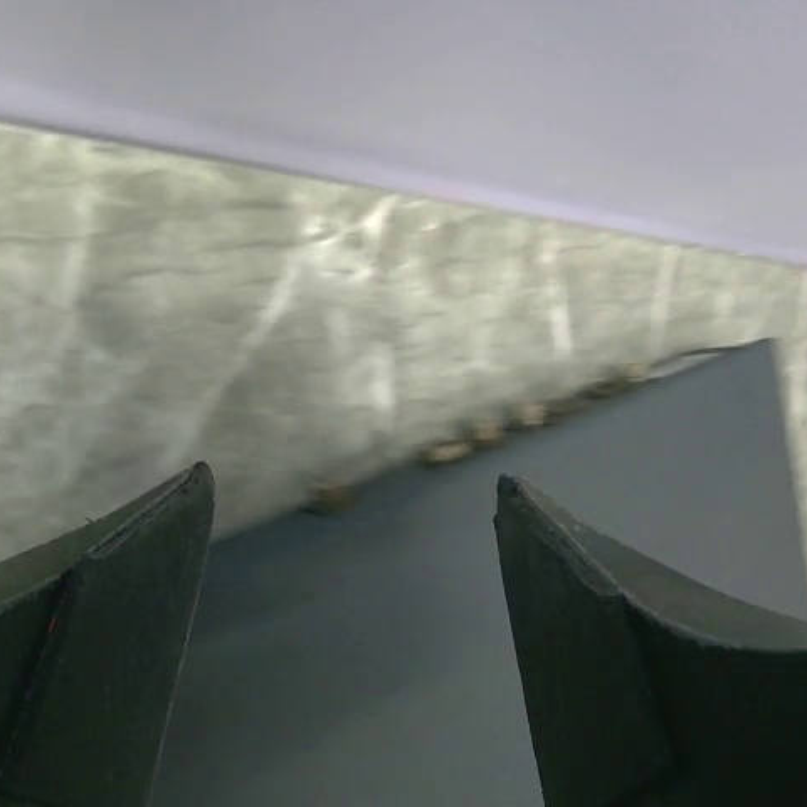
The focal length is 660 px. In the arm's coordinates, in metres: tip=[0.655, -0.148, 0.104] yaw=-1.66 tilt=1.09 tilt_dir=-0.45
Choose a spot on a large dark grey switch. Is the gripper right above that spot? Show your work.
Large dark grey switch: at (350, 680)
Going straight down, the gripper lands at: (230, 479)
Offset right in the picture ≈ 0.022 m
Offset up in the picture ≈ -0.056 m
Picture right, in the arm's axes = (cos(yaw), sin(yaw)) = (cos(-1.66), sin(-1.66)) = (-0.089, -0.996)
Picture up, in the arm's axes = (-sin(yaw), cos(yaw)) = (0.996, -0.089)
Move = offset right * picture right + offset up * picture up = 0.022 * (-0.089, -0.996) + (-0.056) * (0.996, -0.089) = (-0.058, -0.017) m
New position = tip + move = (0.655, -0.148) + (-0.058, -0.017) = (0.597, -0.165) m
Distance to move = sqrt((-0.058)^2 + (-0.017)^2) = 0.060 m
Lined up (within 0.02 m)? 0.060 >= 0.02, so no
